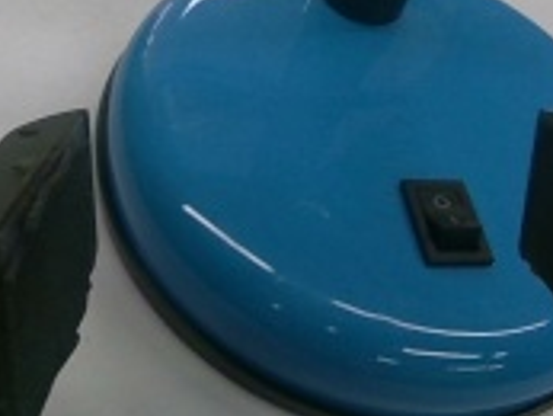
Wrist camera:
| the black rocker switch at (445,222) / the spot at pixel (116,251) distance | 72 millimeters |
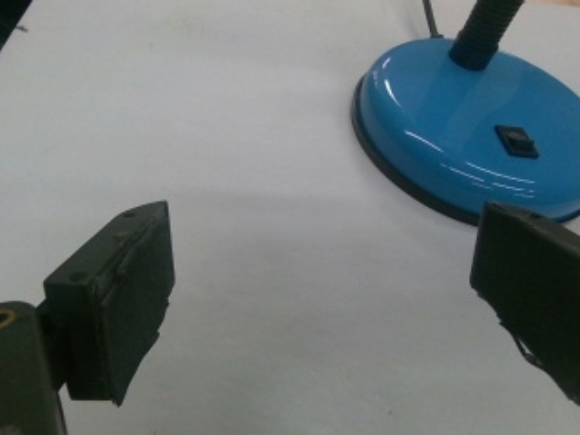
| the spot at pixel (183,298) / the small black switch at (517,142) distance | 168 millimeters |
